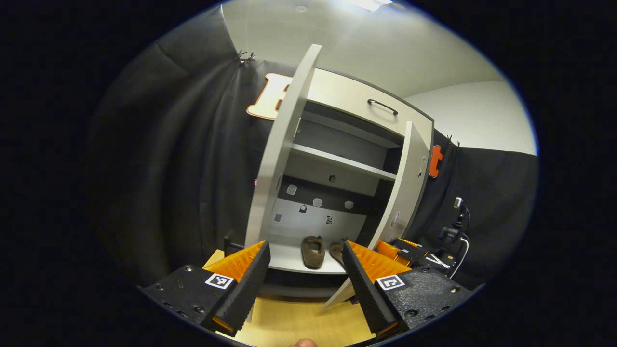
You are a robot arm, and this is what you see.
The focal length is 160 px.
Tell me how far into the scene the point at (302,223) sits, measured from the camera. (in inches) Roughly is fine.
29 in
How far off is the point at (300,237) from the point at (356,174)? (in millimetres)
460 mm
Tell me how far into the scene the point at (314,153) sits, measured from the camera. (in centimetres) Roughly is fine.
45 cm
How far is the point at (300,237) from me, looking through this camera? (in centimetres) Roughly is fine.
74 cm
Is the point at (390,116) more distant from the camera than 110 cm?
no
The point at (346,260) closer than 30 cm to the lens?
yes
